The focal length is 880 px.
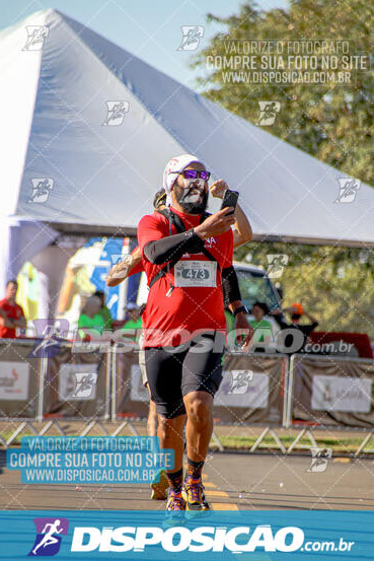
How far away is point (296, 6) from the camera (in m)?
29.2

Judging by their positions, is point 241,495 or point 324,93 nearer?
point 241,495

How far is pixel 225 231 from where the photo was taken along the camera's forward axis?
16.4 ft

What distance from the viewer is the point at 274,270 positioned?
53.6 feet

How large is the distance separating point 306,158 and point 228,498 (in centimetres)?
1047

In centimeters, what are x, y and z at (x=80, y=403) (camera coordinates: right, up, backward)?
(-125, -144, -1035)

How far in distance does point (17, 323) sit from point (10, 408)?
2.42 meters

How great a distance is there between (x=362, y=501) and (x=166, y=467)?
270 cm

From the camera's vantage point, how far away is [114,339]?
11607 millimetres

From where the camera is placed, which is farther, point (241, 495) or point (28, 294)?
point (28, 294)

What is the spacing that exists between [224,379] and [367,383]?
1.84 metres

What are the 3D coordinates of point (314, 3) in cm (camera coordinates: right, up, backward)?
(419, 907, -2888)

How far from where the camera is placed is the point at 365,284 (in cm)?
2754

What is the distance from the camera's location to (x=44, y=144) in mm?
13546

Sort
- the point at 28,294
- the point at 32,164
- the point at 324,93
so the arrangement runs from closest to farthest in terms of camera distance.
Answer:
1. the point at 32,164
2. the point at 28,294
3. the point at 324,93

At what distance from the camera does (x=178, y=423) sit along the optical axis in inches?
210

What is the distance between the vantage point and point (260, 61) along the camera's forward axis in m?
26.0

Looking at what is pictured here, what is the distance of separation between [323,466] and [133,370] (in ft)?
8.83

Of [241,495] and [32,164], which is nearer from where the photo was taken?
[241,495]

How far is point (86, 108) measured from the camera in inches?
565

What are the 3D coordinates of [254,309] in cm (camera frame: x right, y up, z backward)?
(113, -49, -1466)

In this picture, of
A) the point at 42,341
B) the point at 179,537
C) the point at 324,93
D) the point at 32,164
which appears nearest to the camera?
the point at 179,537

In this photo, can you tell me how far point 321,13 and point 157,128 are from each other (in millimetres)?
15651
